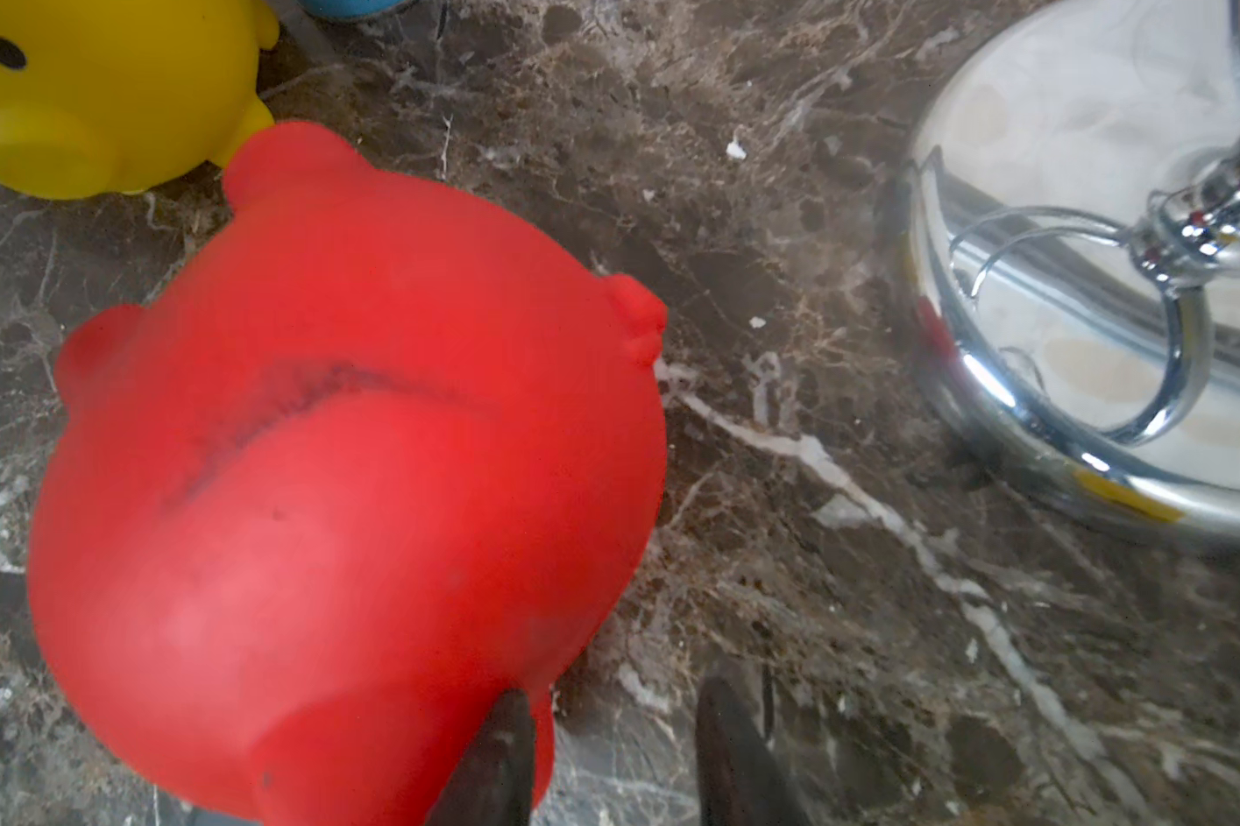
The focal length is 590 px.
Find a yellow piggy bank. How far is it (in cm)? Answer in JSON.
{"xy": [56, 16], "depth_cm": 15.8}
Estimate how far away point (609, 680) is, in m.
0.157
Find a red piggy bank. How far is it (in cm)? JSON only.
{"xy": [348, 504], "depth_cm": 7.8}
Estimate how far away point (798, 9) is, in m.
0.204
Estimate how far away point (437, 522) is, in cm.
8.1
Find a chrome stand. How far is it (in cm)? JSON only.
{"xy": [1207, 384], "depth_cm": 13.3}
